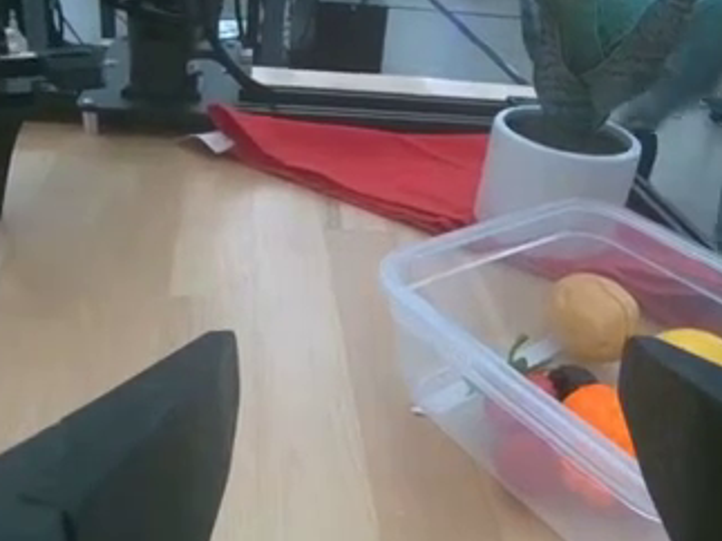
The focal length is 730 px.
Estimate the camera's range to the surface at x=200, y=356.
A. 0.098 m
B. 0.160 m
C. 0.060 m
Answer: A
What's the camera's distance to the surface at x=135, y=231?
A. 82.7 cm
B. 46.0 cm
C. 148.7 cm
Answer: B
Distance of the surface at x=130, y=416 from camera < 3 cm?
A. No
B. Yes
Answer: A
